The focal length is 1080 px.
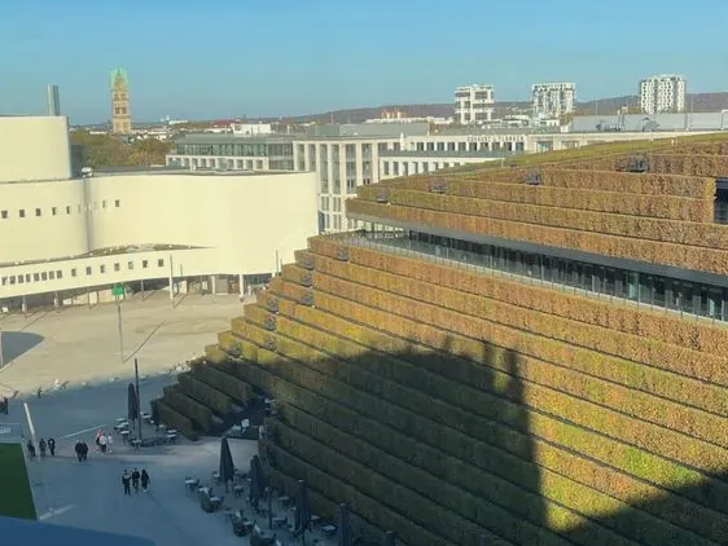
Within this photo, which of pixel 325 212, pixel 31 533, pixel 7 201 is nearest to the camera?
pixel 31 533

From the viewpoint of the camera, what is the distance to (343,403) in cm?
715

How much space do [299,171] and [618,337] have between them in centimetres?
315

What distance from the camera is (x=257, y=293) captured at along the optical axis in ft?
31.4

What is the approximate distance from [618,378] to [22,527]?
4472mm

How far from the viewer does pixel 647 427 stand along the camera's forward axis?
5.15 meters

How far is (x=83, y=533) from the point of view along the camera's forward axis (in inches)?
41.9

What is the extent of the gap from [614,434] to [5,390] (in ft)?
9.55

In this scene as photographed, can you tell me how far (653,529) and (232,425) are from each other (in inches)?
179

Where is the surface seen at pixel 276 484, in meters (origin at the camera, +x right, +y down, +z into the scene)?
(-0.55, 1.33, 6.68)

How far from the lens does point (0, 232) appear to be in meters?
3.27

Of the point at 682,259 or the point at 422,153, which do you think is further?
the point at 422,153

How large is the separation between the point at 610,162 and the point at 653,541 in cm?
204

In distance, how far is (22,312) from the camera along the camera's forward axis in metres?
4.10

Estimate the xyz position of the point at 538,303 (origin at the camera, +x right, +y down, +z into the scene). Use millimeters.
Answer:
(962, 171, 5963)

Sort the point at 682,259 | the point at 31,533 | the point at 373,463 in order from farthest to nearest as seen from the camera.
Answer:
the point at 373,463, the point at 682,259, the point at 31,533

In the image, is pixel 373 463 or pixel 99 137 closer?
pixel 99 137

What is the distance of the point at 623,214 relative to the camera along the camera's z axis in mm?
5352

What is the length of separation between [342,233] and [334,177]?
1.45 metres

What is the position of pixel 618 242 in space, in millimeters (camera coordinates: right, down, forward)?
(1261, -148, 5368)

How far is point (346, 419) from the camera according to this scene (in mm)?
6910

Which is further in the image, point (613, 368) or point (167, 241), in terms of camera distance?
point (167, 241)

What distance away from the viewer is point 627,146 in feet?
20.1
